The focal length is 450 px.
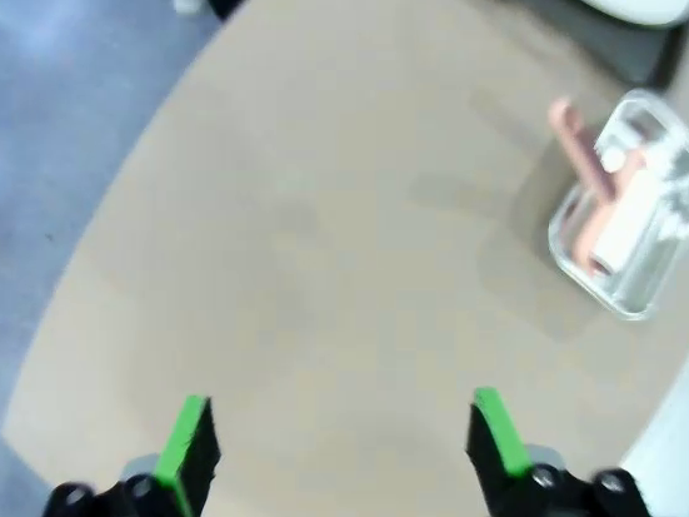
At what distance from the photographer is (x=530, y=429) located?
0.390 m

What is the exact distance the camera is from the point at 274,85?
410 mm

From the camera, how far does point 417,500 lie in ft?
1.293

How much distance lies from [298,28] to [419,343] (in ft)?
1.064

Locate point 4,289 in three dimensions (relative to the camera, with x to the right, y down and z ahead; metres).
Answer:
(-1.219, 0.099, 1.310)

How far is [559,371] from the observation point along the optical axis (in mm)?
390

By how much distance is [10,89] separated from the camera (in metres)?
1.326

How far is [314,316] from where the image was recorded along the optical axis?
15.86 inches

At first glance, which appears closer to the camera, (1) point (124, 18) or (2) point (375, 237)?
(2) point (375, 237)

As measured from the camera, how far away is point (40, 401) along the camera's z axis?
42.0cm

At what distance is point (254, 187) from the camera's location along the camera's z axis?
16.09 inches

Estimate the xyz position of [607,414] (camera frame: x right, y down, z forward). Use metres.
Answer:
(0.265, 0.154, 0.386)

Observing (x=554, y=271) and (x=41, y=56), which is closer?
(x=554, y=271)

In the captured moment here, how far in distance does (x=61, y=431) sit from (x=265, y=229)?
33.0cm

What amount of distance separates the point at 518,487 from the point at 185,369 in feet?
1.231

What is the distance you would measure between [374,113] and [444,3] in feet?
0.478

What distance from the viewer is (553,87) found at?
0.397 metres

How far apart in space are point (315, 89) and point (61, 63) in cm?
145.0

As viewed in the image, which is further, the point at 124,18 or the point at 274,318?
the point at 124,18

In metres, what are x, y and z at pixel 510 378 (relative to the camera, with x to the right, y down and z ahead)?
(0.155, 0.110, 0.392)

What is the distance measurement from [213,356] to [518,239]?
0.302 m
